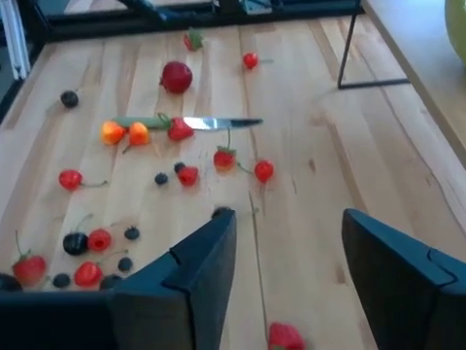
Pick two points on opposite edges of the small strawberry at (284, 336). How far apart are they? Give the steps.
True span ~ 2.7 cm
Endpoints: (269, 336), (301, 336)
Span in the image = 301 - 269 = 32 px
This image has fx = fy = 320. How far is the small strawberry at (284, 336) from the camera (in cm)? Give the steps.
Depth = focal length * true span / span in the image = 320 * 2.7 / 32 = 27.0 cm
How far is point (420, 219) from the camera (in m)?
0.36
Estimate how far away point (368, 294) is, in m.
0.09
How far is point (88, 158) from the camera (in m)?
0.42
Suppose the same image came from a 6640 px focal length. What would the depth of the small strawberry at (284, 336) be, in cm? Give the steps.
Depth = focal length * true span / span in the image = 6640 * 2.7 / 32 = 560.2 cm
